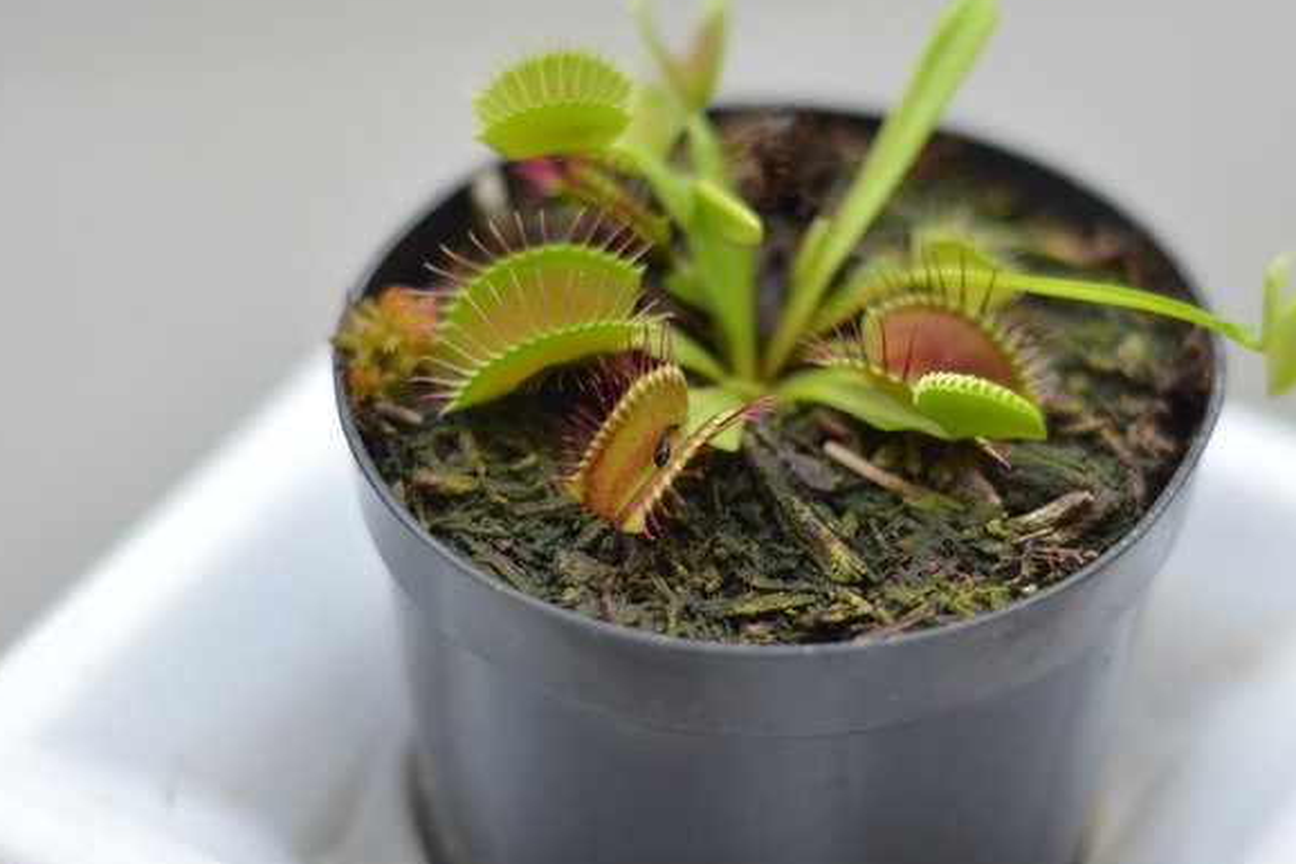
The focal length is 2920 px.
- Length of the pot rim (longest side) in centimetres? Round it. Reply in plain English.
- A ruler laid along the pot rim would read about 7 cm.
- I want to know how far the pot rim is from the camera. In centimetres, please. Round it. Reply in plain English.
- Seen from the camera, the pot rim lies at a depth of 25 cm.
